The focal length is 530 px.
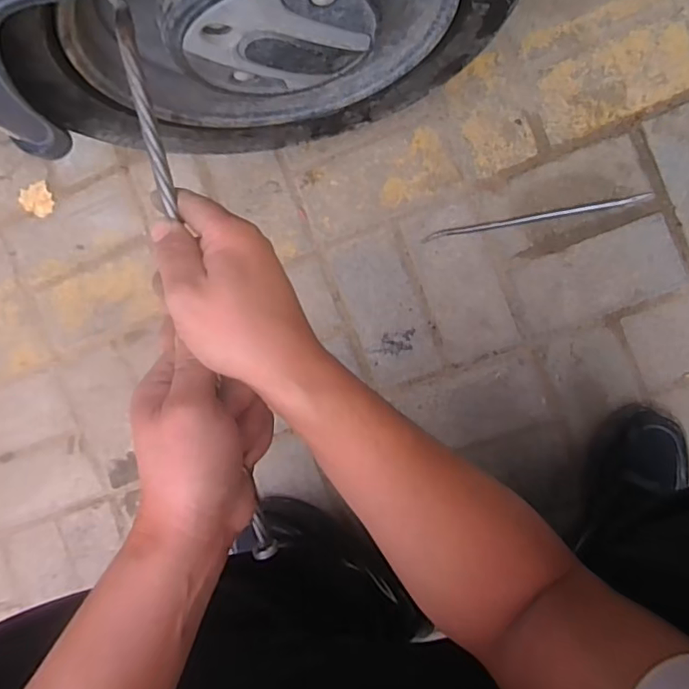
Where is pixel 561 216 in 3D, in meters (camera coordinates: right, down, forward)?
(0.252, -0.149, 0.571)

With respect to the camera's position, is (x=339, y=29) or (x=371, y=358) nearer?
(x=339, y=29)

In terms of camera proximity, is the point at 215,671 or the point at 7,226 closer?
the point at 215,671

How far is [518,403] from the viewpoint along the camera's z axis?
619 millimetres

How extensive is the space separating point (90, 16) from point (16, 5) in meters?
0.089

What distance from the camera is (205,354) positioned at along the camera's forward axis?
0.294 meters

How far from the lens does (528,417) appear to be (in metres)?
0.618

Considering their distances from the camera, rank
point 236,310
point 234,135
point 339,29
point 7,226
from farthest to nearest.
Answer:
1. point 7,226
2. point 234,135
3. point 339,29
4. point 236,310

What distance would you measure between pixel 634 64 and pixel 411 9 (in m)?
0.294

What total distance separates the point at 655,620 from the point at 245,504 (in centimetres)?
22.4

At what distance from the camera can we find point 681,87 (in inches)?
20.03

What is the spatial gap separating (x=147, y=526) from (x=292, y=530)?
1.326ft

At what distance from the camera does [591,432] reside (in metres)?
0.598

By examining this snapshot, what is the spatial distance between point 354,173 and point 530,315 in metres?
0.272

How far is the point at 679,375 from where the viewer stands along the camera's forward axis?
1.852ft

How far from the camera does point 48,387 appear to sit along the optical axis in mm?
795

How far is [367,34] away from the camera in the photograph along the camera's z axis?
376mm

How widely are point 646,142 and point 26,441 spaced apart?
34.87 inches

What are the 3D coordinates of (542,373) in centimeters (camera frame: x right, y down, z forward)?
(23.8, 3.2, 60.7)

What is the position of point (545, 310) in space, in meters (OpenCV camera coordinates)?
(0.238, -0.041, 0.593)

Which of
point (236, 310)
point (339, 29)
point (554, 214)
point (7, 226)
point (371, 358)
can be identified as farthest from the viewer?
point (7, 226)

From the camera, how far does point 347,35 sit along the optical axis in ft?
1.211
